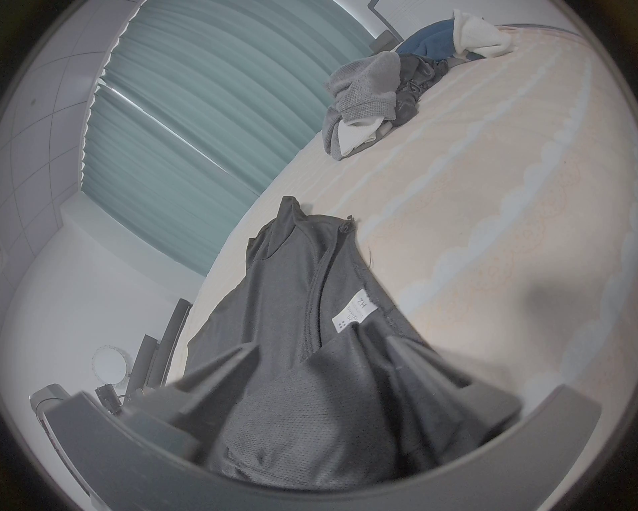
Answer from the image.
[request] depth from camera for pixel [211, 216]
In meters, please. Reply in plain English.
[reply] That's 1.68 meters.
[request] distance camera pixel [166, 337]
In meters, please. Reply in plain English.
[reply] Roughly 1.51 meters from the viewpoint.
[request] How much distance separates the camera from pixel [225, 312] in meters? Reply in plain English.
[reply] Looks like 0.32 meters.
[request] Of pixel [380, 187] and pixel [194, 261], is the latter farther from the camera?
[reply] yes
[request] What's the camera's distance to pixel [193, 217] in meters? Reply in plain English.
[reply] Pixel [193, 217] sits about 1.67 meters away.
